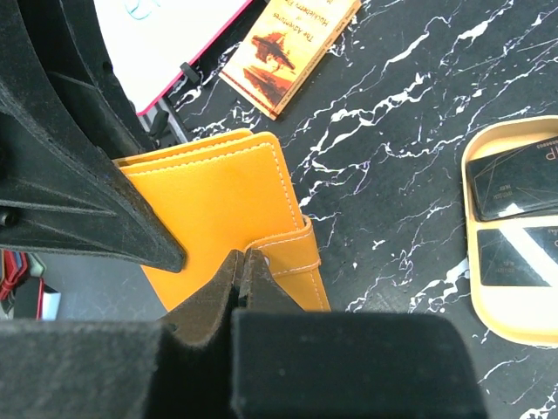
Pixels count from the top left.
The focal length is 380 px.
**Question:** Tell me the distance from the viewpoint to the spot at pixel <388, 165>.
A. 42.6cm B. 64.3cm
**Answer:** A

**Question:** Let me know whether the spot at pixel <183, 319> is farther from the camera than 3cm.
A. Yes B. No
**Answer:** A

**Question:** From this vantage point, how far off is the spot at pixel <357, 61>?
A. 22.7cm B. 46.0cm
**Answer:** B

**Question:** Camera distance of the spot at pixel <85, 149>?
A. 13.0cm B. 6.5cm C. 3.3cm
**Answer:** A

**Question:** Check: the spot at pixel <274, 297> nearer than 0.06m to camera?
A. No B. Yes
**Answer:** A

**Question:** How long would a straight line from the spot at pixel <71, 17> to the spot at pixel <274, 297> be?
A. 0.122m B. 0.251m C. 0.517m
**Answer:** A

